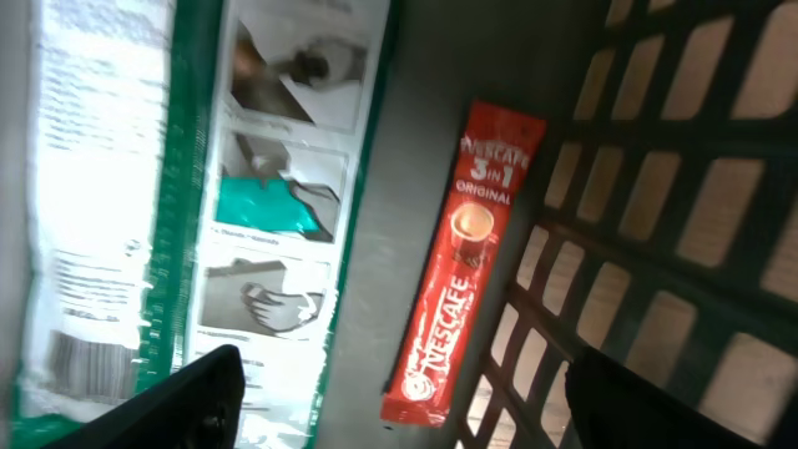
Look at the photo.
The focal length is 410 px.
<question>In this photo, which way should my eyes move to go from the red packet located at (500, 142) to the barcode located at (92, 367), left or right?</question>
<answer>Left</answer>
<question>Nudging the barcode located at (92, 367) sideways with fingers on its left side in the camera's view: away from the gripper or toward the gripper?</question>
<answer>Toward the gripper</answer>
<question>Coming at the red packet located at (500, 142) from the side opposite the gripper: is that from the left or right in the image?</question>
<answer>Right</answer>
